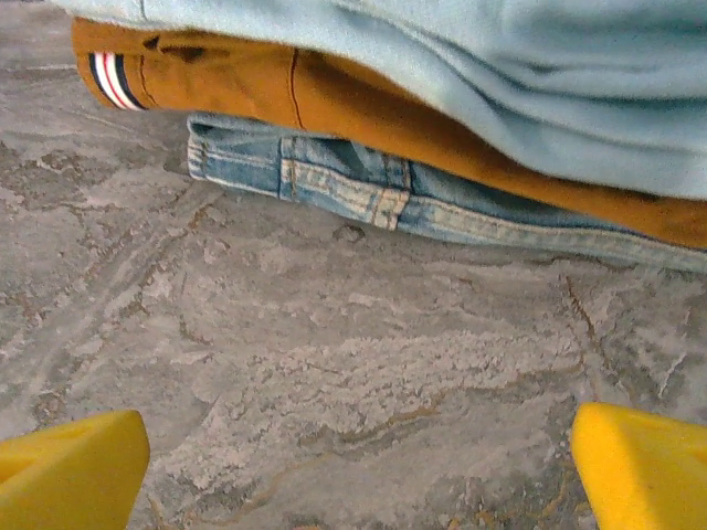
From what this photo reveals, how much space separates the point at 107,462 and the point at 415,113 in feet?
0.430

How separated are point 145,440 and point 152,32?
0.136m

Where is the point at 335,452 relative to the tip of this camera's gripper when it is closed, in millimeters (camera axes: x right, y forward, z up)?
(-8, 50, -27)

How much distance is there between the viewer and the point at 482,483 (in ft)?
0.448

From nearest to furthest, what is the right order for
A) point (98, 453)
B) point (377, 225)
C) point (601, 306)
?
point (98, 453)
point (601, 306)
point (377, 225)

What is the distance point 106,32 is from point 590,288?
225mm

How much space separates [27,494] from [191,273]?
0.134m

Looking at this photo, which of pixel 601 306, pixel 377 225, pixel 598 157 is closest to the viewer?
pixel 598 157

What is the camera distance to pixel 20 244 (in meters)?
0.205

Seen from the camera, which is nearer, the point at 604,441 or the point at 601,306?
the point at 604,441

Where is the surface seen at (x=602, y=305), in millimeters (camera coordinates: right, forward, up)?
(100, 173, -16)

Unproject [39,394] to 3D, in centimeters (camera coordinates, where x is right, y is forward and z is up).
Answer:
(-11.8, 16.0, -4.8)

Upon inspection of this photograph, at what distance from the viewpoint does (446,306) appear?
0.176m

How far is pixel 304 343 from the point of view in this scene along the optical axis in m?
0.168

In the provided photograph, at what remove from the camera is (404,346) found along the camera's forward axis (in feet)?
0.544

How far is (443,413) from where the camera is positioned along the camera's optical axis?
0.492 ft

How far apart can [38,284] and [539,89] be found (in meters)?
0.215

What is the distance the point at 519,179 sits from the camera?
0.501 ft

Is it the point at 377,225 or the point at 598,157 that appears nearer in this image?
the point at 598,157

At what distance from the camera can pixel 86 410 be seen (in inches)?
6.11

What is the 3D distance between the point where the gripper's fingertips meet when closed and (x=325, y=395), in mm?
64

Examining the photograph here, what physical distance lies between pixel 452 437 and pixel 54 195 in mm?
227

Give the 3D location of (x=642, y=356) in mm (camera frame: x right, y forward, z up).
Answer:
(107, 160, -34)

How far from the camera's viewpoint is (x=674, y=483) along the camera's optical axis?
0.217 ft

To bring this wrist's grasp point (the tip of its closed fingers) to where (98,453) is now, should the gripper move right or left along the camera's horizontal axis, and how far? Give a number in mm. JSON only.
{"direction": "left", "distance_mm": 48}

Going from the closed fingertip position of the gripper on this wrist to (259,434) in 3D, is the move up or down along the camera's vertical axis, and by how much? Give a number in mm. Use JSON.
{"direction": "down", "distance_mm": 23}

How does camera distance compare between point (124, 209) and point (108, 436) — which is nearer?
point (108, 436)
